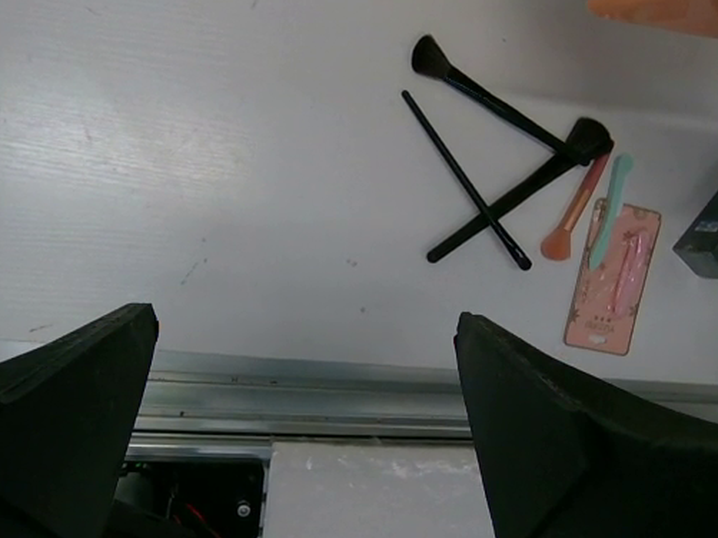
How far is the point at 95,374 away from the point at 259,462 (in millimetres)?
372

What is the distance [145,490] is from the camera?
39.9 cm

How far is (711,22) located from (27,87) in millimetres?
431

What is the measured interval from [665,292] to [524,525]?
0.509 m

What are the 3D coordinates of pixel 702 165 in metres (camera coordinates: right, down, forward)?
(0.317, -0.096, 0.532)

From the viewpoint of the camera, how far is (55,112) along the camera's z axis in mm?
389

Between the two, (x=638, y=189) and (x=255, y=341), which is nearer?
(x=255, y=341)

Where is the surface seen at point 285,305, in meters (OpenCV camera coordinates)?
(-0.060, 0.029, 0.450)

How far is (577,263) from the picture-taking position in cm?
51.1

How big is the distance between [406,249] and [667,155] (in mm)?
260

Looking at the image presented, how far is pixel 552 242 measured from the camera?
1.647 ft

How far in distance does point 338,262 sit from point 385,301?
52mm

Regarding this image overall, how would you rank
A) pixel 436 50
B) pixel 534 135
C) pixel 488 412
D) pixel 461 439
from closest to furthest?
1. pixel 488 412
2. pixel 436 50
3. pixel 534 135
4. pixel 461 439

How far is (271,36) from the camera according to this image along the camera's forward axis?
0.421m

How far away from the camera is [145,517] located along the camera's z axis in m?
0.329

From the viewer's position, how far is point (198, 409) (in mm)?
450

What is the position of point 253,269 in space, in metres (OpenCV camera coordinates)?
(-0.083, 0.000, 0.440)

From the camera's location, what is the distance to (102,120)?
39.8cm

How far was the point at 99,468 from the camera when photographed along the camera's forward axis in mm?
113

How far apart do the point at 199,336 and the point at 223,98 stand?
185 millimetres

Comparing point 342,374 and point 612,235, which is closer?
point 342,374

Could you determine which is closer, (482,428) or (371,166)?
(482,428)

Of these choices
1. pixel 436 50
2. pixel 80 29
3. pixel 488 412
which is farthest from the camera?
pixel 436 50
